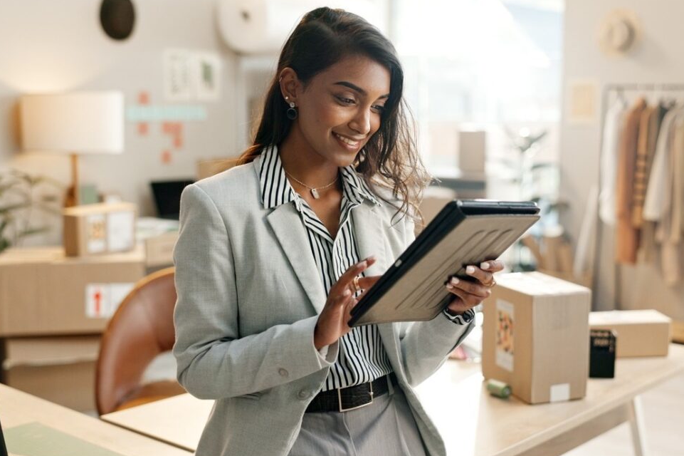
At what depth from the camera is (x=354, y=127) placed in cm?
157

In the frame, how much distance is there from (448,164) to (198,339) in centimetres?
694

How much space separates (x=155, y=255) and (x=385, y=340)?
348 centimetres

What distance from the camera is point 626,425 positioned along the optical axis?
4.23 metres

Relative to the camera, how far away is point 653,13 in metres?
6.06

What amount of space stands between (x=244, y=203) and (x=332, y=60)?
0.31 meters

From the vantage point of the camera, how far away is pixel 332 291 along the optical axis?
1389mm

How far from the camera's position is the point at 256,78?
723cm

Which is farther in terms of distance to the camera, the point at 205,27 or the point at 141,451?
the point at 205,27

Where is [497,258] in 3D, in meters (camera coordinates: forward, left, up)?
(1.57, -0.29, -0.06)

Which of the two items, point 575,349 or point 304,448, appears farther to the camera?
point 575,349

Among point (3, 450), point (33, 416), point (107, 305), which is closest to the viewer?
point (3, 450)

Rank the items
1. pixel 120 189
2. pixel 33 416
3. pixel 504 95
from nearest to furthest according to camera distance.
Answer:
1. pixel 33 416
2. pixel 120 189
3. pixel 504 95

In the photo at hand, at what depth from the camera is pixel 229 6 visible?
6489 mm

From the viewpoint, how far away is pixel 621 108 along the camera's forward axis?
5946 millimetres

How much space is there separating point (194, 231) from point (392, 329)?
437mm

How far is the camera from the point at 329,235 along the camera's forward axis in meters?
1.66

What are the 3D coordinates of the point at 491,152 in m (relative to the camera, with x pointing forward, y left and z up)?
(7.76, -1.38, 0.70)

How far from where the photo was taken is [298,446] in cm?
157

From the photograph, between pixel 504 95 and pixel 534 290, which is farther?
pixel 504 95

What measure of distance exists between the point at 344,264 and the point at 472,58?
21.2 feet

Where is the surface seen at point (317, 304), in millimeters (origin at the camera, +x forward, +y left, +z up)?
(1550, 46, -140)

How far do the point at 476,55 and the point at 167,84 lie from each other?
2918 mm
